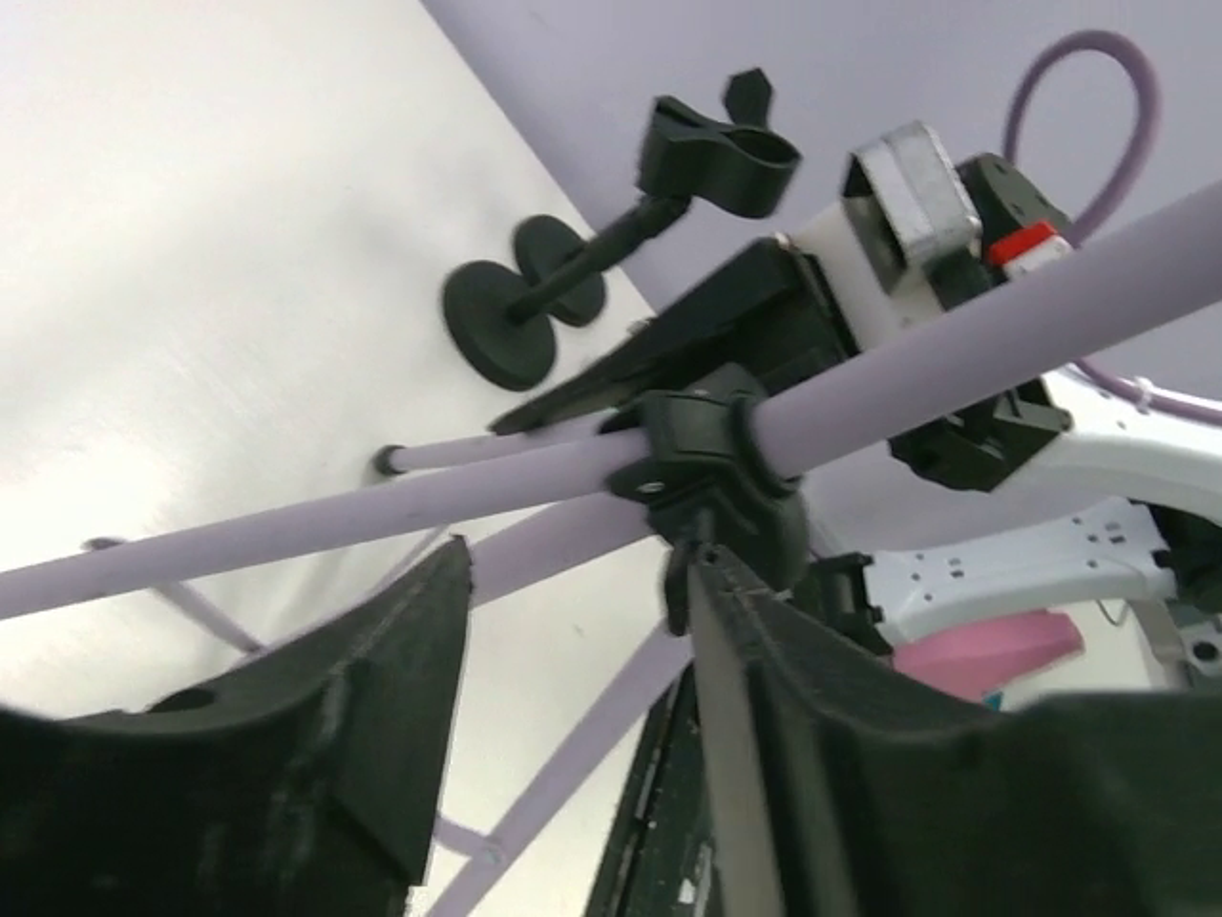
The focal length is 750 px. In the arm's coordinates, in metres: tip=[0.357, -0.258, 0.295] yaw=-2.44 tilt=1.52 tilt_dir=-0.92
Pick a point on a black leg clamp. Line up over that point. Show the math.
Black leg clamp: at (707, 482)
Where the gripper would land: (115, 782)
Gap right in the image ≈ 0.020 m
Gap up in the image ≈ 0.022 m
Image right, in the arm's axes = (cos(yaw), sin(yaw)) = (cos(-2.44), sin(-2.44)) = (-0.764, -0.645)
Image up, in the arm's axes = (-sin(yaw), cos(yaw)) = (0.645, -0.764)
Move = gap right × image right + gap up × image up = 0.020 × (-0.764, -0.645) + 0.022 × (0.645, -0.764) = (-0.001, -0.030) m
Target = tip + move = (0.357, -0.258) + (-0.001, -0.030) = (0.356, -0.288) m
Distance to move = √((-0.001)² + (-0.030)²) = 0.030 m
Already lined up (within 0.02 m)? 0.030 ≥ 0.02, so no
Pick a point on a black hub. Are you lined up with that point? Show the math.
Black hub: at (510, 352)
Where the gripper would land: (115, 782)
Gap right in the image ≈ 0.153 m
Gap up in the image ≈ 0.334 m
Image right, in the arm's axes = (cos(yaw), sin(yaw)) = (cos(-2.44), sin(-2.44)) = (-0.764, -0.645)
Image up, in the arm's axes = (-sin(yaw), cos(yaw)) = (0.645, -0.764)
Move = gap right × image right + gap up × image up = 0.153 × (-0.764, -0.645) + 0.334 × (0.645, -0.764) = (0.099, -0.354) m
Target = tip + move = (0.357, -0.258) + (0.099, -0.354) = (0.456, -0.612) m
Distance to move = √(0.099² + (-0.354)²) = 0.368 m
Lined up (within 0.02 m)? 0.368 ≥ 0.02, so no
